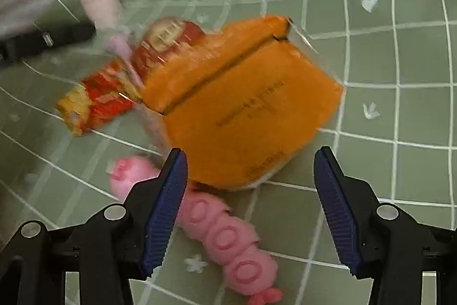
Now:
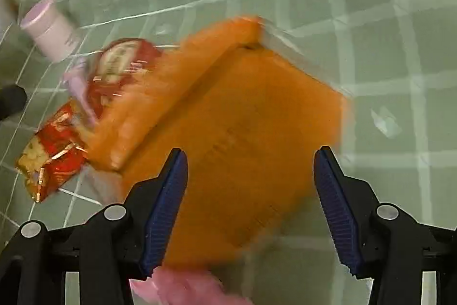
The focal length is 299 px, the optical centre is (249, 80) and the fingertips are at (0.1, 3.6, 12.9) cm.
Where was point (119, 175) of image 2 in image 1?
[162, 115]
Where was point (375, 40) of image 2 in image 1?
[373, 52]
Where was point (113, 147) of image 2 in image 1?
[160, 95]
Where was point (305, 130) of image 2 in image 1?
[311, 104]
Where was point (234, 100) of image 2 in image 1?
[262, 74]
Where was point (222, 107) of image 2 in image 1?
[252, 78]
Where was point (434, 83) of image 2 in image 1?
[414, 88]
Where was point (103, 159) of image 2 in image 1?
[152, 101]
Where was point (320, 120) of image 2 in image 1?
[323, 102]
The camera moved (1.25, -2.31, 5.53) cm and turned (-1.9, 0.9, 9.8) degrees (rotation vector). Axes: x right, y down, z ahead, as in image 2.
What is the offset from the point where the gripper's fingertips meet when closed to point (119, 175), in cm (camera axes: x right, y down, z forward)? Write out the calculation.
Match in image 1: (162, 115)
Lens distortion: too large to triangulate
Depth by eye ≈ 14.6 cm
Right of the camera ≈ -7.1 cm
Down from the camera ≈ 5.2 cm
From the fingertips = (right, down, depth) - fingertips = (-7.1, 5.2, 14.6) - (0.1, 3.6, 12.9) = (-7.2, 1.6, 1.7) cm
Would closing now pinch that exact spot? no
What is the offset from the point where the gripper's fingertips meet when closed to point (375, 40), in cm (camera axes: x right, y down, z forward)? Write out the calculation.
Match in image 1: (373, 52)
Lens distortion: too large to triangulate
Depth by eye ≈ 18.5 cm
Right of the camera ≈ 8.4 cm
Down from the camera ≈ -2.6 cm
From the fingertips = (right, down, depth) - fingertips = (8.4, -2.6, 18.5) - (0.1, 3.6, 12.9) = (8.3, -6.2, 5.6) cm
Would closing now pinch that exact spot? no
